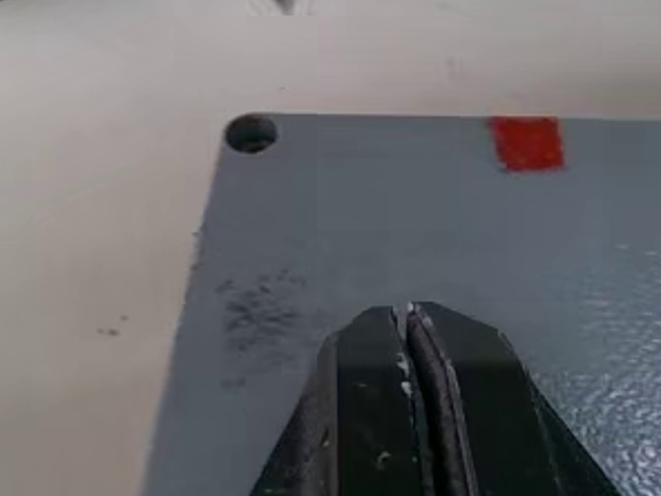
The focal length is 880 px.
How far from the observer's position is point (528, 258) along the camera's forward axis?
4.38 inches

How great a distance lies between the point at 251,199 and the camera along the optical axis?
0.400ft

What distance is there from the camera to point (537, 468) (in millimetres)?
71

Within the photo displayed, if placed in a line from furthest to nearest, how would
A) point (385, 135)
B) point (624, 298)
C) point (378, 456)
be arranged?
point (385, 135), point (624, 298), point (378, 456)

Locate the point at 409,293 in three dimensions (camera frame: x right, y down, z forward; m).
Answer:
(0.010, 0.006, 0.108)

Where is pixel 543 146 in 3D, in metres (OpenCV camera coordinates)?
(0.030, -0.014, 0.125)

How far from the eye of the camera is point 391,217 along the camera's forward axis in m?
0.119

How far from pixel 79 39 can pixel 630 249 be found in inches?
6.63

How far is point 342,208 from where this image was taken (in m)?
0.121

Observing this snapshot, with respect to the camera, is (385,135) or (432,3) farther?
(432,3)

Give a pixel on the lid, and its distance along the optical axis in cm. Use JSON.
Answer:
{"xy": [539, 331], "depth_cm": 10.4}

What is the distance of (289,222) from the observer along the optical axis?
119mm

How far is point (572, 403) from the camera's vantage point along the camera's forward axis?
9.8cm

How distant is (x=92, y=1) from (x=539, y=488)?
0.693 feet

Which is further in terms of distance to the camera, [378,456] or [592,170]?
[592,170]

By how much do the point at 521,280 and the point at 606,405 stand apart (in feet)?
0.062

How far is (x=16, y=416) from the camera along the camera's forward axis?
0.163m

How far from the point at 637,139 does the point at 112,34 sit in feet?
0.507
